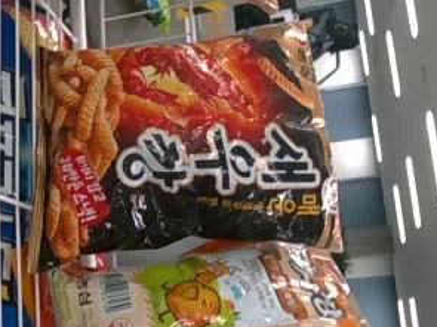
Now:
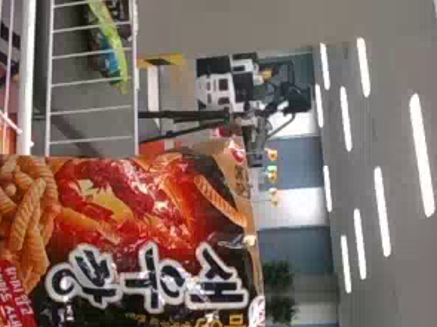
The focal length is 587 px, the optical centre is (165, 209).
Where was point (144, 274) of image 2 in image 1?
[214, 155]
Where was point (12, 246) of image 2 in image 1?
[80, 135]
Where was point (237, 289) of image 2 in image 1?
[309, 169]
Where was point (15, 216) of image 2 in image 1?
[81, 107]
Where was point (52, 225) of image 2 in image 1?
[118, 112]
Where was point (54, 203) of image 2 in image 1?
[118, 91]
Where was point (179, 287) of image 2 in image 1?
[250, 167]
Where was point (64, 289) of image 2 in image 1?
[135, 174]
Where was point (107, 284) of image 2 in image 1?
[177, 167]
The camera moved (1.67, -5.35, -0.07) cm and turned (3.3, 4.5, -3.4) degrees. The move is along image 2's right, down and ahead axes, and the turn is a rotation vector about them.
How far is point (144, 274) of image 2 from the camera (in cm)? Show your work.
Same point in image 1: (214, 155)
Lens distortion: small
Without the rotation = (214, 155) rotated by (-3.3, -4.5, 3.4) degrees = (170, 191)
Shift in y = 191 - 274 = -83 px
Pixels from centre = 191 - 209 = -18 px
Depth = (focal length * move down - pixels from centre * move ahead) / shift = (587 * (-5.35) - (-18) * (-0.07)) / (-83) = (-3140.45 - 1.26) / (-83) = -3141.71 / (-83) = 37.9 cm
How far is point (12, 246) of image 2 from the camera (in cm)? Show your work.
Same point in image 1: (80, 135)
Lens distortion: small
Without the rotation = (80, 135) rotated by (-3.3, -4.5, 3.4) degrees = (37, 162)
Shift in y = 162 - 246 = -84 px
Pixels from centre = 162 - 209 = -47 px
Depth = (focal length * move down - pixels from centre * move ahead) / shift = (587 * (-5.35) - (-47) * (-0.07)) / (-84) = (-3140.45 - 3.29) / (-84) = -3143.74 / (-84) = 37.4 cm
